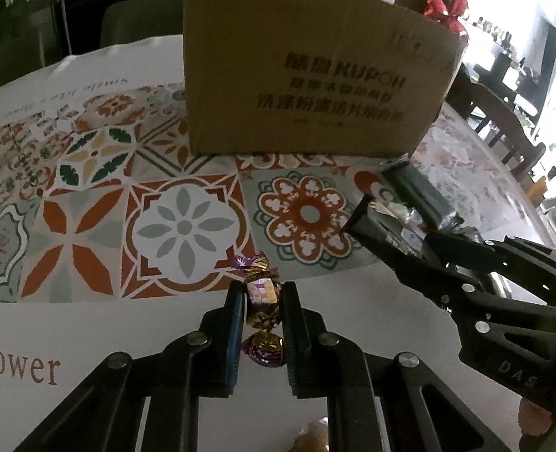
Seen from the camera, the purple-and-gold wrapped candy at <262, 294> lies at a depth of 11.1cm.
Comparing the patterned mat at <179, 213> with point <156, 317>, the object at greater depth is the patterned mat at <179, 213>.
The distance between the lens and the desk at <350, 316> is 15.2cm.
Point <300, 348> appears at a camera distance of 7.8cm.
